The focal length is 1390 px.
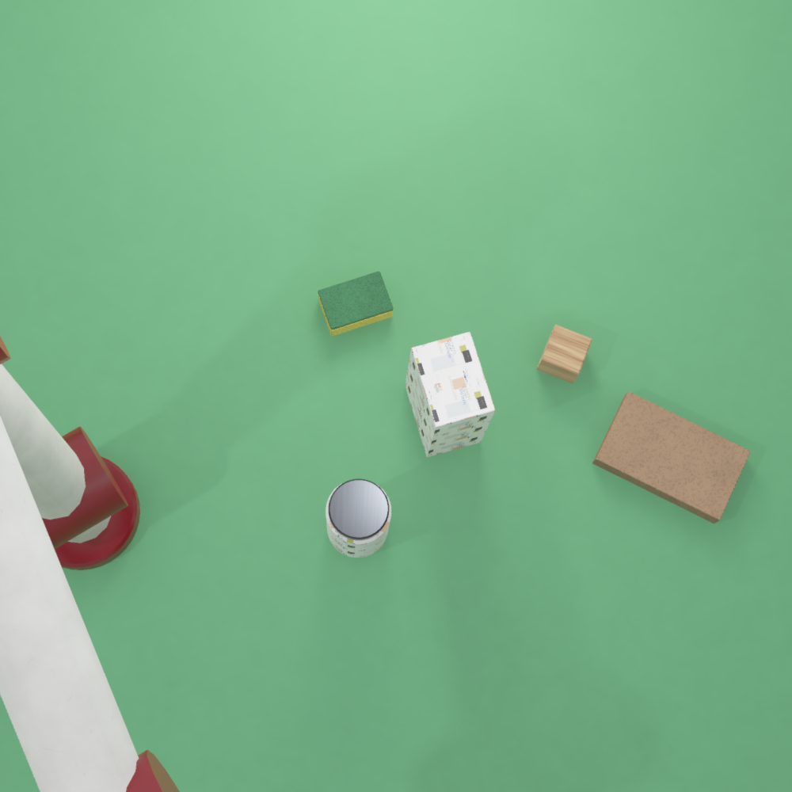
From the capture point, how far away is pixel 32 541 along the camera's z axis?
44.43 inches

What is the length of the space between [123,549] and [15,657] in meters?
0.611

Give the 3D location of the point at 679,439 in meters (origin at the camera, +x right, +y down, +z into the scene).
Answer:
(0.361, 0.056, 1.764)

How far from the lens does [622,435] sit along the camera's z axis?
69.40 inches

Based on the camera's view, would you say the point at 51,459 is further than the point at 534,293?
No

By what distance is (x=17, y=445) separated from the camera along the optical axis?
1.329 metres

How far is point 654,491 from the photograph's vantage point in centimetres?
176.3

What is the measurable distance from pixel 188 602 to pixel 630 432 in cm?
59.5

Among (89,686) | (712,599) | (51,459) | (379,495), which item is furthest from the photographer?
(712,599)

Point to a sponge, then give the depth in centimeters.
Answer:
[355,303], 178.8 centimeters

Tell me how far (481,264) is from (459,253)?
3.4 cm

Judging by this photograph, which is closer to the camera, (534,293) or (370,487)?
(370,487)

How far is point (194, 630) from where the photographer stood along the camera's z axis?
171.4cm

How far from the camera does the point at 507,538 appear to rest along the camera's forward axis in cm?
175.6

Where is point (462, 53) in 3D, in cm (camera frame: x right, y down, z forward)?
(9.1, -47.3, 191.6)

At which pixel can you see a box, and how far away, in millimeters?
(672,457), 1758 millimeters

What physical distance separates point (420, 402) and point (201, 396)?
0.983 ft

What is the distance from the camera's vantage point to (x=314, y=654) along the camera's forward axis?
1.712 meters

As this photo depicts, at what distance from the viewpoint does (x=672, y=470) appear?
175.4 cm
